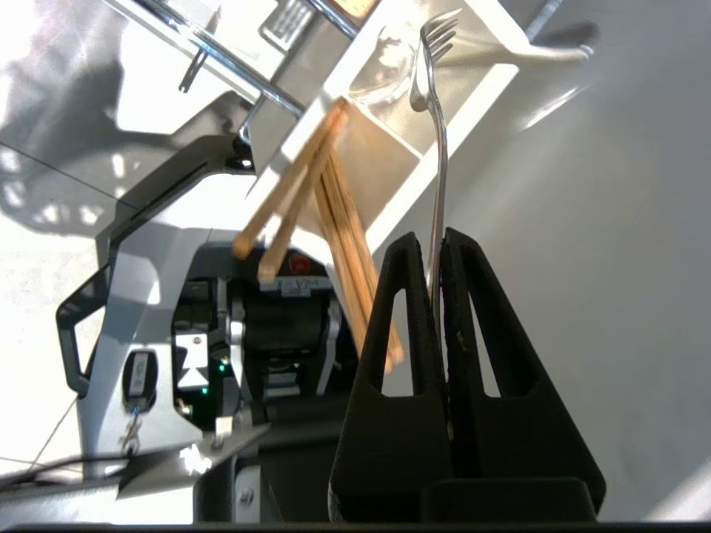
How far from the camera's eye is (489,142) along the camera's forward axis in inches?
11.02

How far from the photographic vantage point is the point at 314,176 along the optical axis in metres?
0.256

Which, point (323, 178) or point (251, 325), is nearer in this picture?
point (323, 178)

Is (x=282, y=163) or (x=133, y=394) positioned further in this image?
(x=133, y=394)

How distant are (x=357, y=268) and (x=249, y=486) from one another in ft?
0.709

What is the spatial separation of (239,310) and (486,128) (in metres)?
0.491

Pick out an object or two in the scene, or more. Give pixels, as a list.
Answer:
- fork [435, 111]

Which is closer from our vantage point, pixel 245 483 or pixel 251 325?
pixel 245 483

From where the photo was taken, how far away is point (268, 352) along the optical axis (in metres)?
0.716

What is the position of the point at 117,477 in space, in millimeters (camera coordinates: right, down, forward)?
(-171, 152, 356)

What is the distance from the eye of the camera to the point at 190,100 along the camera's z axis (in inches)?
30.58

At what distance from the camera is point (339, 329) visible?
71.3cm

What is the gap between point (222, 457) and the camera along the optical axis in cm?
37.0

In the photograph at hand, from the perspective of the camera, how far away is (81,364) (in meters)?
0.687

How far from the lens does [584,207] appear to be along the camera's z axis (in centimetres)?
24.7

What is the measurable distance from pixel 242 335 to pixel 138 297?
14.5cm

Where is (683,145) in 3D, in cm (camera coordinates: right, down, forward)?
(15.3, -5.7, 21.3)

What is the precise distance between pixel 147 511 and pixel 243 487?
6.5cm
